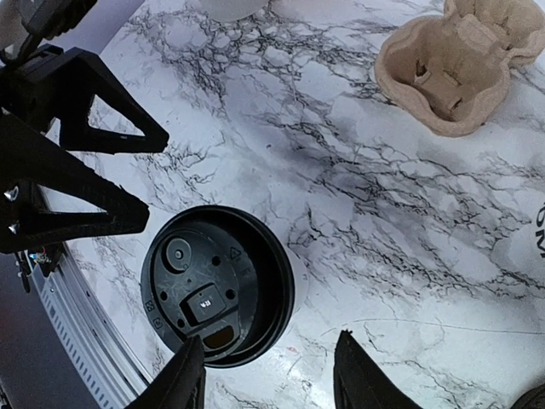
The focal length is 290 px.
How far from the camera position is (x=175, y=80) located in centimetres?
35.9

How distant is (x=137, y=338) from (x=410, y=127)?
1.181 ft

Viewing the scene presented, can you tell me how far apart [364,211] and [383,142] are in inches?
2.58

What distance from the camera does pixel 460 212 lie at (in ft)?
0.687

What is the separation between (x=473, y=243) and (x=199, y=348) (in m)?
0.223

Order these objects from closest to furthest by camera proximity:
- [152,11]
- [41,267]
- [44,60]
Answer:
[44,60], [41,267], [152,11]

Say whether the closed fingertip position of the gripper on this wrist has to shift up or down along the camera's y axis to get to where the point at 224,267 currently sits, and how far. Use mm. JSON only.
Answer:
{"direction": "up", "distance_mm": 22}

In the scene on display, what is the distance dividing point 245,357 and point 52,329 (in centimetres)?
41.4

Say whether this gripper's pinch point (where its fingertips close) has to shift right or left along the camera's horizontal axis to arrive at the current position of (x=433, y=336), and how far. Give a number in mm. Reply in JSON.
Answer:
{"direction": "right", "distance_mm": 134}

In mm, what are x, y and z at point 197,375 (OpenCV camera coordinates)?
(-22, 57, 83)

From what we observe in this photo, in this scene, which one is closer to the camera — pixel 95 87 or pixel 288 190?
pixel 95 87

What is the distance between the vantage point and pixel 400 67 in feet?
0.715

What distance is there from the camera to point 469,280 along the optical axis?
194mm

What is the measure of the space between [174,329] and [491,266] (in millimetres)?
241

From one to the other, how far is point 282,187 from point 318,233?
0.180 feet

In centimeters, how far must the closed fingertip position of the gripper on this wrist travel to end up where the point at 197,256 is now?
6.3

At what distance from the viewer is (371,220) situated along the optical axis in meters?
0.235

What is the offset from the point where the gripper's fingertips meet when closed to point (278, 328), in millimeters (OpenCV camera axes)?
(5, 9, 38)

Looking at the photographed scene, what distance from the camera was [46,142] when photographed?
0.090 m

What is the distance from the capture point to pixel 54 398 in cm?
32.4

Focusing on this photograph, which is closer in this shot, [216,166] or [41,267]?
[216,166]

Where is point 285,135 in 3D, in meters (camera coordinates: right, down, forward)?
(0.019, -0.065, 0.282)

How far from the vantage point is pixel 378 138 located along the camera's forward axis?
0.815ft

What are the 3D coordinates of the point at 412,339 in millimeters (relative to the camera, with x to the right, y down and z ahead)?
(119, 111, 200)

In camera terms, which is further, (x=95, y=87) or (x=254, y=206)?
(x=254, y=206)

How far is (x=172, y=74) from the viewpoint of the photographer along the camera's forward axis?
36.5 centimetres

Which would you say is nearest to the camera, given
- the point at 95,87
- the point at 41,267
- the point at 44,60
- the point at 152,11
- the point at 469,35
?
the point at 44,60
